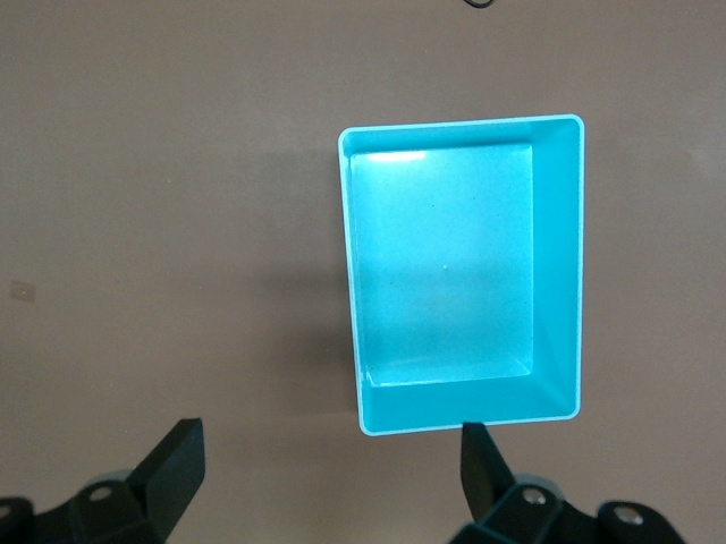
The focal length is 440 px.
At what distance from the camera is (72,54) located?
0.494 metres

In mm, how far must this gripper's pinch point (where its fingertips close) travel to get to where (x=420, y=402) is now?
381

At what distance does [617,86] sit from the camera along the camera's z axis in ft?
1.700

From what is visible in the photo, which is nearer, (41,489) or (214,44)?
(214,44)

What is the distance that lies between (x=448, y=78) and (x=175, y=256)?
38.9 cm

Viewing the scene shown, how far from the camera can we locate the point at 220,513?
586mm

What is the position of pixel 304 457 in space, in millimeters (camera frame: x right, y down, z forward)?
(-81, 242, 577)

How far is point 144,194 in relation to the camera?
1.707ft

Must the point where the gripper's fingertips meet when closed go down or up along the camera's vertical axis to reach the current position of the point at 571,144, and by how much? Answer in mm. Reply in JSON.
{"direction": "up", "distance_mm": 191}

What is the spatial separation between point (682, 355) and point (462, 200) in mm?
361

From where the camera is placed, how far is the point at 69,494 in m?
0.575

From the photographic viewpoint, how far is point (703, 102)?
1.718 feet

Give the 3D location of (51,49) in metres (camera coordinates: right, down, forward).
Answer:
(-0.355, -0.254, 0.492)

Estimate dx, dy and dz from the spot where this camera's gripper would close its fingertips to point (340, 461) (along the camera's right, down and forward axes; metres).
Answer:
(-0.022, 0.190, 0.416)

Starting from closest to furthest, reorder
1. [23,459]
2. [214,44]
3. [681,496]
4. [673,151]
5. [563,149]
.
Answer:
[563,149] → [214,44] → [673,151] → [23,459] → [681,496]

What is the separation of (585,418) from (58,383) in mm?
687

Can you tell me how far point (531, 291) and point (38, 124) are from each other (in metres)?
0.623

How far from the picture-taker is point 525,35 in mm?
506

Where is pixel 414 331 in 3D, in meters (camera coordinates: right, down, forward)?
(0.062, 0.073, 0.556)

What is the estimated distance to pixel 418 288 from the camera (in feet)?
1.797

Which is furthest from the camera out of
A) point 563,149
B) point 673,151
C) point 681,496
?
point 681,496

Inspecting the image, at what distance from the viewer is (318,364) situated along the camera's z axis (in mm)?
558

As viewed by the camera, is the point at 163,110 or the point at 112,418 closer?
the point at 163,110

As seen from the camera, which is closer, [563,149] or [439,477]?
[563,149]

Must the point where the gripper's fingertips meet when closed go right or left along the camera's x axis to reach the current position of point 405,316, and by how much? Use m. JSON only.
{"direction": "right", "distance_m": 0.061}

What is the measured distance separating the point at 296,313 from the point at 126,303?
21.0 cm

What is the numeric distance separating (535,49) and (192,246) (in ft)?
1.542
